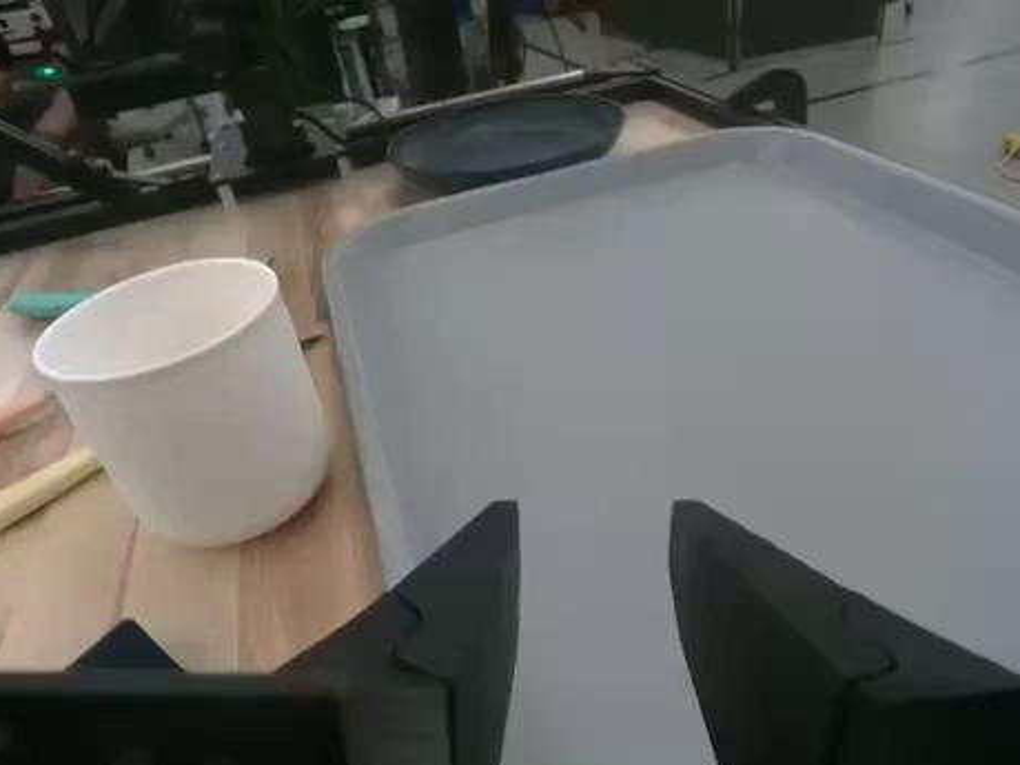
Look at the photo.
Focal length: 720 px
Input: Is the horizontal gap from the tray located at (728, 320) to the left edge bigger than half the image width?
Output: yes
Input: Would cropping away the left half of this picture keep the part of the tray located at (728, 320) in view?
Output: yes
